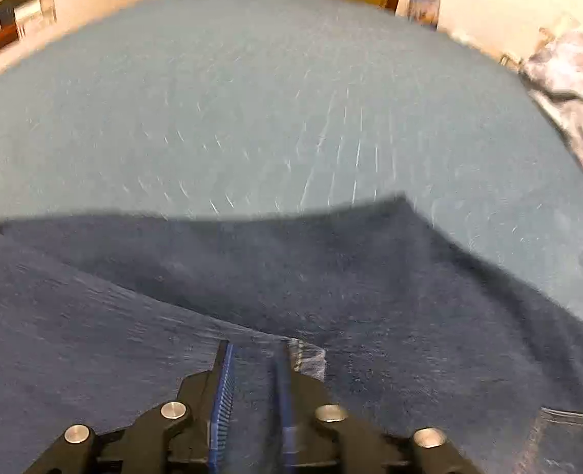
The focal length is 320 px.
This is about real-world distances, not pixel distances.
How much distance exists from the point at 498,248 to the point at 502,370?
0.360 feet

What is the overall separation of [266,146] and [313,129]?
5.4 cm

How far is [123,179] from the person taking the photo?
199 mm

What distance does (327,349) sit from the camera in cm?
13.8

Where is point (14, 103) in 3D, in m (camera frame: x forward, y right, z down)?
(0.283, -0.371, -0.205)

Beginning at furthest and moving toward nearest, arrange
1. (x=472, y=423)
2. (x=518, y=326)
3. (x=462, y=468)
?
(x=518, y=326)
(x=472, y=423)
(x=462, y=468)

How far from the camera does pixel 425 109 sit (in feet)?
1.174

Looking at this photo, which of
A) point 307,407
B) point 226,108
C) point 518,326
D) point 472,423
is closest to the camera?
point 307,407

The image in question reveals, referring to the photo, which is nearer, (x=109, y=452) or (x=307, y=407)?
(x=109, y=452)

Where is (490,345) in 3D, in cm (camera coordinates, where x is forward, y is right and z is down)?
(15.2, 11.9, 5.9)

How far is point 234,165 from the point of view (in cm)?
22.0

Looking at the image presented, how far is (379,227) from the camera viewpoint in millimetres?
197

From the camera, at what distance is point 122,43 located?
42.3 centimetres

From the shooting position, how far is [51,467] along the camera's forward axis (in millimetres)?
39

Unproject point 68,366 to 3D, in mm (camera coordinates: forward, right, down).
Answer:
(106, -99, 55)

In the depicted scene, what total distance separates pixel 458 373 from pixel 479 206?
165mm

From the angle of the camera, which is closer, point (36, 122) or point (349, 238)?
point (349, 238)

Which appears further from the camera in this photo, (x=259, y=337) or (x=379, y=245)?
(x=379, y=245)

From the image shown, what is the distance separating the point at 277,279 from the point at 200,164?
0.110m

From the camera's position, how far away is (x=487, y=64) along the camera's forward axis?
2.762 ft

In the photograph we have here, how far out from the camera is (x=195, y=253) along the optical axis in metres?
0.162

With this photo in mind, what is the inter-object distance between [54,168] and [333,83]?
31.3cm

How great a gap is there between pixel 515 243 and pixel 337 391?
0.211 m
